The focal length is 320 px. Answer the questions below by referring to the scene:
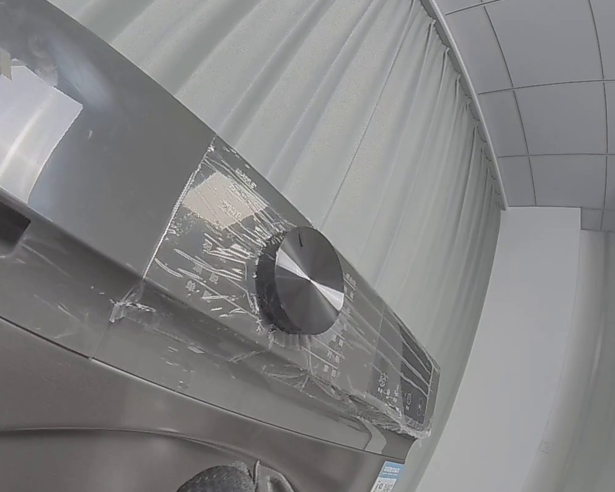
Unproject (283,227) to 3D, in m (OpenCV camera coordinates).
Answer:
(-0.013, -0.011, 0.184)

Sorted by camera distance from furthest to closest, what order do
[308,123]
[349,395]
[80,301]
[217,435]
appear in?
[308,123] → [349,395] → [217,435] → [80,301]

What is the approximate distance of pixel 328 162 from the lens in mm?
1054

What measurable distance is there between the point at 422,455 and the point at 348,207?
1.768 metres

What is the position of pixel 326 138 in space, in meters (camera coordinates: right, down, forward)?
(0.067, -0.349, 1.054)

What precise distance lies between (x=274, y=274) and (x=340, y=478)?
0.201m

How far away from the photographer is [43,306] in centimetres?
9.3

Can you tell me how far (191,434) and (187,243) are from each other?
0.319 feet

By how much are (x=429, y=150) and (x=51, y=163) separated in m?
1.762

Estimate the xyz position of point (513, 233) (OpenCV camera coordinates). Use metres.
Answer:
(1.847, -0.164, 2.755)

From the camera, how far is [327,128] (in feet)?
3.477

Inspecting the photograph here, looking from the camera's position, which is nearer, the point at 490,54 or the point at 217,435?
the point at 217,435

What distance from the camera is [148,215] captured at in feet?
0.398

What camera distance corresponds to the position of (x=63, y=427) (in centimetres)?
9.6

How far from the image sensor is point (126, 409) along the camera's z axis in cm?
11.5

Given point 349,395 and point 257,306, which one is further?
point 349,395

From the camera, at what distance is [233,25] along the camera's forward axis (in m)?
0.811

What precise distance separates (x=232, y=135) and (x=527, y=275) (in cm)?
264.6

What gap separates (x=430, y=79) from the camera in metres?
1.728

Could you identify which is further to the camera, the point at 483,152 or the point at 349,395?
the point at 483,152

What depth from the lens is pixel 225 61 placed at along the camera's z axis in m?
0.787

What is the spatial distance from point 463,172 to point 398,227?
1.028 meters

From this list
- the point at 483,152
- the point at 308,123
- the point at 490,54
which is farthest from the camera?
the point at 483,152
